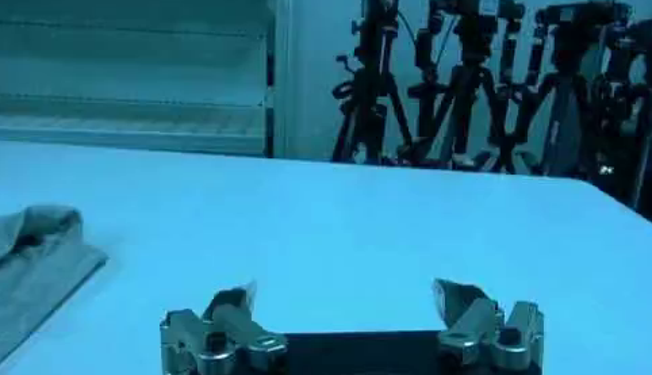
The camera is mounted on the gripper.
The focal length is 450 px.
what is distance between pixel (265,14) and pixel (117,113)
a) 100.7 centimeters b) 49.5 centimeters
b)
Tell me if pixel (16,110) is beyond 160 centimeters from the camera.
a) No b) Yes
a)
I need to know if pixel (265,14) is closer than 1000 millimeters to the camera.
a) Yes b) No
b)
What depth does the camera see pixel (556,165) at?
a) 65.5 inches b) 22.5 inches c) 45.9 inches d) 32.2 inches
c)
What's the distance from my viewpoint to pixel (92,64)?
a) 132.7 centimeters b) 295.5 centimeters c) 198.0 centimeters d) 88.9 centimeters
a)
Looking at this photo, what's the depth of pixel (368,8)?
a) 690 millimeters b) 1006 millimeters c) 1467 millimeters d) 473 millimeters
b)
